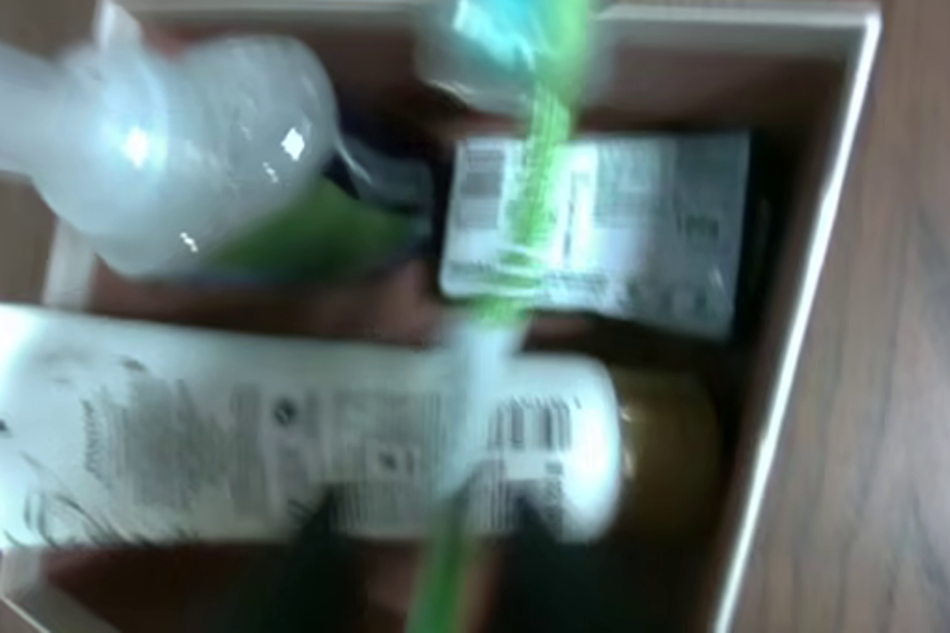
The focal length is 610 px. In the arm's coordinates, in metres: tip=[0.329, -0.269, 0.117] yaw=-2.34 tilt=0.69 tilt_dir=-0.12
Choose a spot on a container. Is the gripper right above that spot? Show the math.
Container: at (728, 64)
Spot straight below the gripper: (521, 449)
Gap right in the image ≈ 0.049 m
Gap up in the image ≈ 0.083 m
Image right, in the arm's axes = (cos(yaw), sin(yaw)) = (cos(-2.34), sin(-2.34)) = (-0.696, -0.718)
Image up, in the arm's axes = (-sin(yaw), cos(yaw)) = (0.718, -0.696)
Move = gap right * image right + gap up * image up = 0.049 * (-0.696, -0.718) + 0.083 * (0.718, -0.696) = (0.025, -0.093) m
New position = tip + move = (0.329, -0.269) + (0.025, -0.093) = (0.354, -0.362) m
Distance to move = sqrt(0.025^2 + (-0.093)^2) = 0.096 m
Lined up (within 0.02 m)? 0.096 >= 0.02, so no
